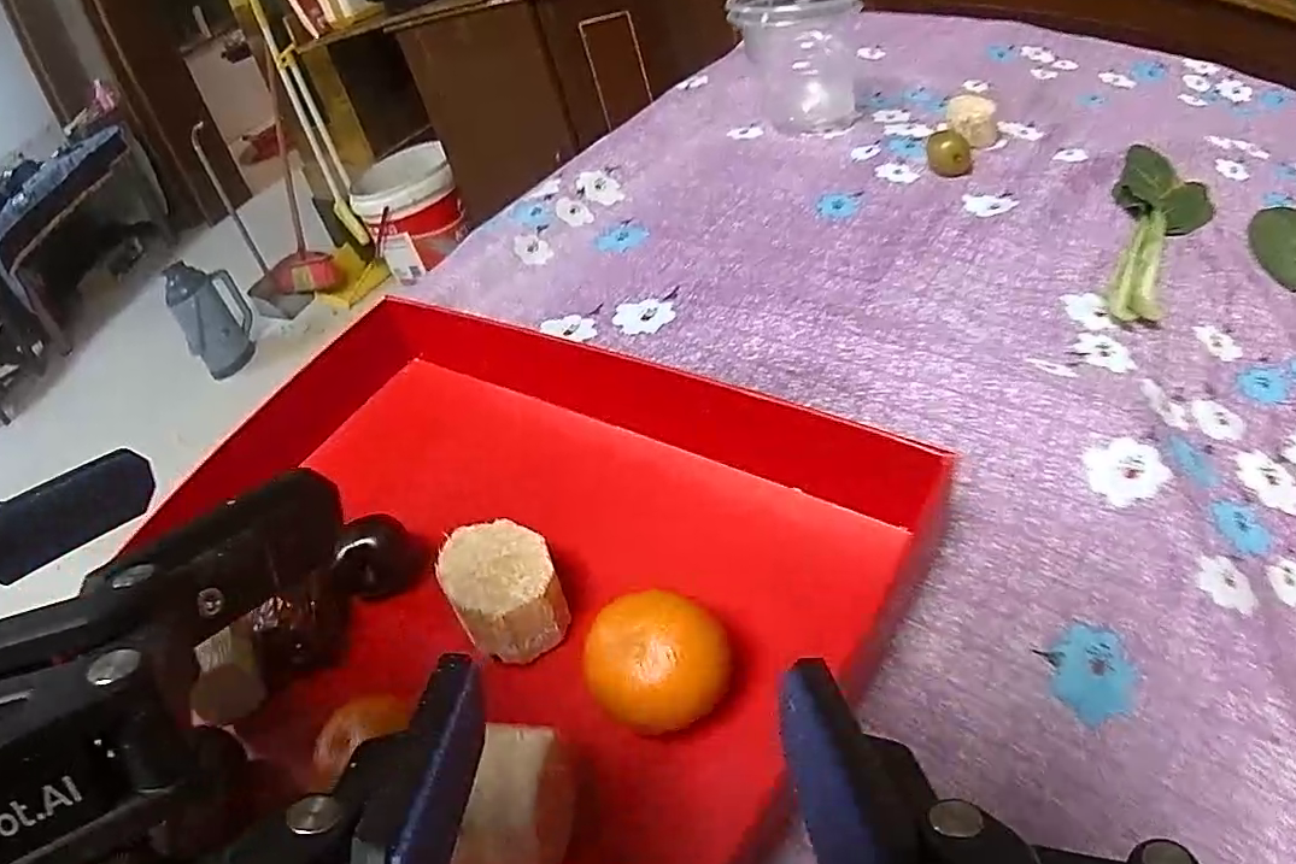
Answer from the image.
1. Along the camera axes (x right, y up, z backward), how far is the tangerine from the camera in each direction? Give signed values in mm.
(7, -41, -164)
